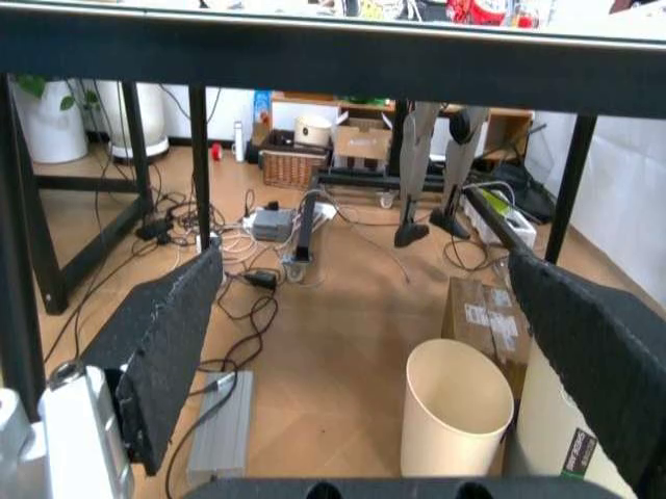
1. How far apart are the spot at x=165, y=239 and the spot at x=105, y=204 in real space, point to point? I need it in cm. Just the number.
58
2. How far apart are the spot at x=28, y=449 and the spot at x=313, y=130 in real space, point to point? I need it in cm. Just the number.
215
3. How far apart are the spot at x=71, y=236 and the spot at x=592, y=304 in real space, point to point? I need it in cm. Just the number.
204
